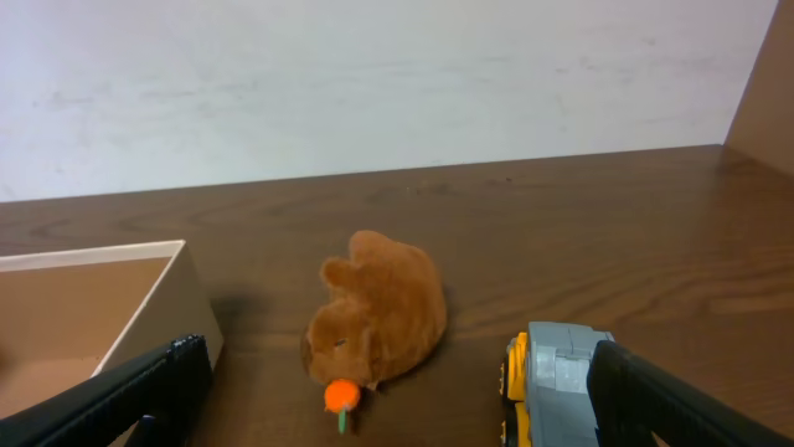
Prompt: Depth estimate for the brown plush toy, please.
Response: About 10.1 inches.

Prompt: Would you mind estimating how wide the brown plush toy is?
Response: About 3.3 inches.

